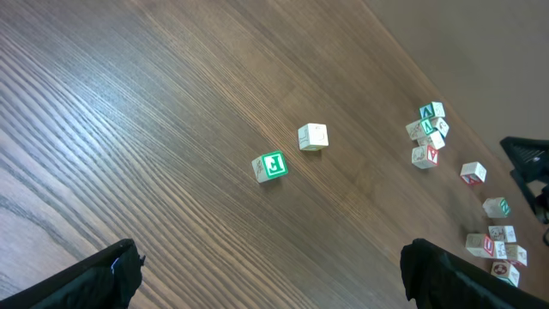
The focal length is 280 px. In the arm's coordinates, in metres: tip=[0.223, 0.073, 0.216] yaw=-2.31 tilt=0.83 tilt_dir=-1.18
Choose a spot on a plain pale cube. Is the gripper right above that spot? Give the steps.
Plain pale cube: pixel (313, 131)
Where the gripper would land: (180, 239)
Error right in the picture ≈ 0.154 m
Error up in the picture ≈ 0.139 m
Picture right, in the arm's axes = (cos(yaw), sin(yaw)) = (cos(-2.31), sin(-2.31)) = (-0.674, -0.739)
Picture up, in the arm's axes = (-sin(yaw), cos(yaw)) = (0.739, -0.674)
Move = error right × picture right + error up × picture up = 0.154 × (-0.674, -0.739) + 0.139 × (0.739, -0.674) = (-0.001, -0.207) m
New position = tip + move = (0.223, 0.073) + (-0.001, -0.207) = (0.222, -0.134) m
Distance to move = √((-0.001)² + (-0.207)²) = 0.207 m
Lined up (within 0.02 m)? 0.207 ≥ 0.02, so no
